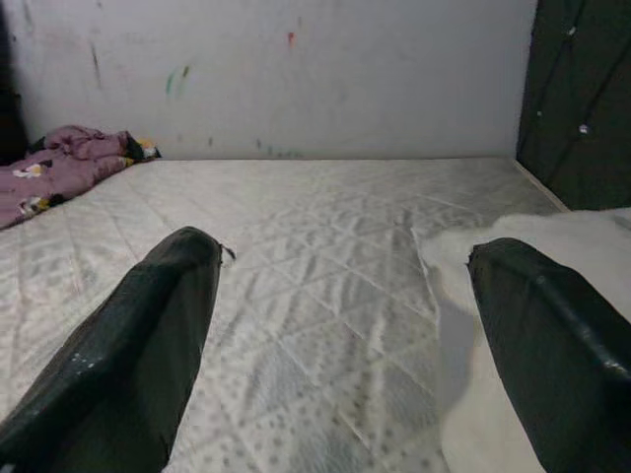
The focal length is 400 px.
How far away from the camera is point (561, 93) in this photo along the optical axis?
89.3 centimetres

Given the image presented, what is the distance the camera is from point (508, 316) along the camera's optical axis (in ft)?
0.279

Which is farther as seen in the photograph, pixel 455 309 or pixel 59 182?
pixel 59 182

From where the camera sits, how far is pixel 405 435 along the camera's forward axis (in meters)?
0.385

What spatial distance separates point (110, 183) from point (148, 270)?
1.332m

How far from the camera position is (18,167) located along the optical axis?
4.376 ft

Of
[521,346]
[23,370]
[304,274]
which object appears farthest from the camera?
[304,274]

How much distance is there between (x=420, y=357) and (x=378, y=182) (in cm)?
68.0

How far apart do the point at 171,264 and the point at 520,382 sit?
73 millimetres

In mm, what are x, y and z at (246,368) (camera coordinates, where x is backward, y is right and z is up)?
(-472, -81, -162)

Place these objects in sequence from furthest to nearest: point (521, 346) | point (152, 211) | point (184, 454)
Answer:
point (152, 211)
point (184, 454)
point (521, 346)

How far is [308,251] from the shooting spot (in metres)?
0.741

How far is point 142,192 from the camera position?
1.138 metres

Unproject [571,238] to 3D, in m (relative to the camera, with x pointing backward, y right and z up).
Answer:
(-0.396, 0.254, -0.008)

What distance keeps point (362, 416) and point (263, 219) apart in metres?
0.562

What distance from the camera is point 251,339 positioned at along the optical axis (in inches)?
20.48

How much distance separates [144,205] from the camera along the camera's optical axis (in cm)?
103.5

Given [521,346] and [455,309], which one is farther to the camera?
[455,309]

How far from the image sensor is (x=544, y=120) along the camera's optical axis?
98.7cm

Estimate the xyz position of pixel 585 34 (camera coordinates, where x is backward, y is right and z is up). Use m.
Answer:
(-0.796, 0.534, 0.388)

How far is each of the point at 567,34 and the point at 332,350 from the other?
2.847 feet

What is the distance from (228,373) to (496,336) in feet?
1.391
